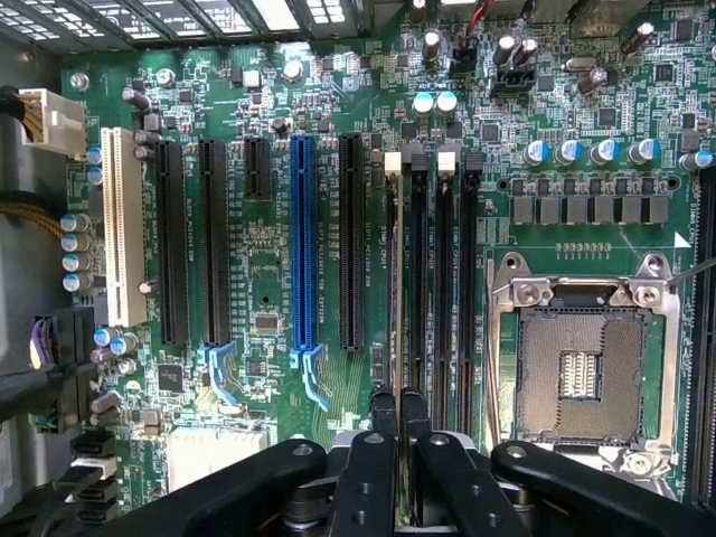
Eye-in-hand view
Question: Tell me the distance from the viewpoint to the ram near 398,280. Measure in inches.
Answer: 7.3 inches.

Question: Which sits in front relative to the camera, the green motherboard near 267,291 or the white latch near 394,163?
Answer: The white latch.

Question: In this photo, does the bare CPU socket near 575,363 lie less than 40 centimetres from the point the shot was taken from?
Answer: Yes.

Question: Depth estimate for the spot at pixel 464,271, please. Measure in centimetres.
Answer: 18.4 centimetres.

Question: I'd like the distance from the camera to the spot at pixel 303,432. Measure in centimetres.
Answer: 20.1 centimetres.

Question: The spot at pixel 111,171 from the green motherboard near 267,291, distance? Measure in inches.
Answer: 3.3 inches.

